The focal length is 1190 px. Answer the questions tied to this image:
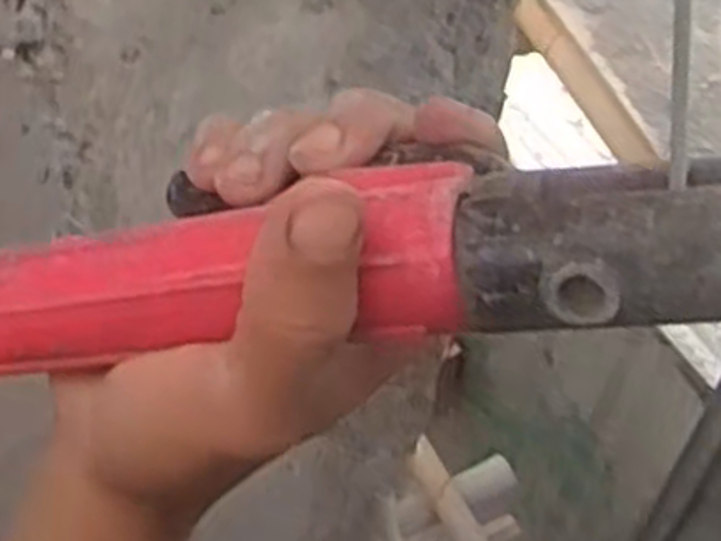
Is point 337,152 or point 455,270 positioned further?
point 337,152

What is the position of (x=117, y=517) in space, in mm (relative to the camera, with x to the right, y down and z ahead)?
(-61, 62, 299)

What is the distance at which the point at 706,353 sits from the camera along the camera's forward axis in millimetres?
2773

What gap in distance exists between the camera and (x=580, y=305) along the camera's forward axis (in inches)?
9.22

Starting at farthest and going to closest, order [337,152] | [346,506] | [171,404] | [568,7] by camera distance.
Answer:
[346,506] → [568,7] → [337,152] → [171,404]

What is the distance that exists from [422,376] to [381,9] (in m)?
0.790

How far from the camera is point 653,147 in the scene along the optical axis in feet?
4.451

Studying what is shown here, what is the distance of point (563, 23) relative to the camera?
1528mm

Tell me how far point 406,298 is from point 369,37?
0.729 metres

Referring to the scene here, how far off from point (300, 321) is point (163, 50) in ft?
1.783

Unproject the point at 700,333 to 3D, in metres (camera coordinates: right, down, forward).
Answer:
(0.767, 0.142, 2.754)

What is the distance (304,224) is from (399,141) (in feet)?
0.231

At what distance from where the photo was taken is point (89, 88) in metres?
0.714

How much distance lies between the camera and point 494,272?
23.8cm

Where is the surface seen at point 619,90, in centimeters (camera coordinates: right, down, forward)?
(30.8, -21.5, 143.0)

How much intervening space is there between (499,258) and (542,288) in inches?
0.40

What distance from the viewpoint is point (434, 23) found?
102.6cm

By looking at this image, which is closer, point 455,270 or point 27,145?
point 455,270

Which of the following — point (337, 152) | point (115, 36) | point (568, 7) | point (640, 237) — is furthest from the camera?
point (568, 7)

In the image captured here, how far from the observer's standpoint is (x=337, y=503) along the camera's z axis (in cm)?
170.7

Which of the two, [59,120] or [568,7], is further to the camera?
[568,7]

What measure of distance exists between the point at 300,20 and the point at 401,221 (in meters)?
0.640

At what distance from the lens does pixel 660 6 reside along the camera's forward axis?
4.870 feet
